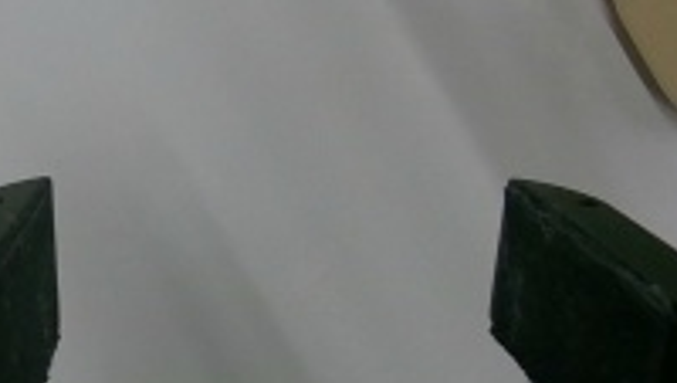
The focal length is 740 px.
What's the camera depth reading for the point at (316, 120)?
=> 18.0cm
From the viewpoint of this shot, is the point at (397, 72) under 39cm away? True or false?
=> true
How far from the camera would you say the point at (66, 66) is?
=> 16.3cm
